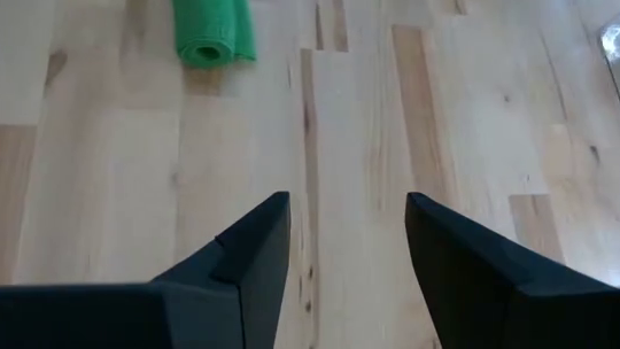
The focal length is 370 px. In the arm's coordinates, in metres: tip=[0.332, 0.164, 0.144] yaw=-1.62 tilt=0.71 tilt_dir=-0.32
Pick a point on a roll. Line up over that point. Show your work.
Roll: at (209, 5)
Spot straight below the gripper: (279, 241)
Error right in the image ≈ -0.059 m
Error up in the image ≈ 0.154 m
Image right, in the arm's axes = (cos(yaw), sin(yaw)) = (cos(-1.62), sin(-1.62)) = (-0.049, -0.999)
Image up, in the arm's axes = (-sin(yaw), cos(yaw)) = (0.999, -0.049)
Move = error right × image right + error up × image up = -0.059 × (-0.049, -0.999) + 0.154 × (0.999, -0.049) = (0.157, 0.051) m
Goal = tip + move = (0.332, 0.164) + (0.157, 0.051) = (0.489, 0.215) m
Length of the move = √(0.157² + 0.051²) = 0.165 m
Lined up before the move (within 0.02 m)? 0.165 ≥ 0.02, so no
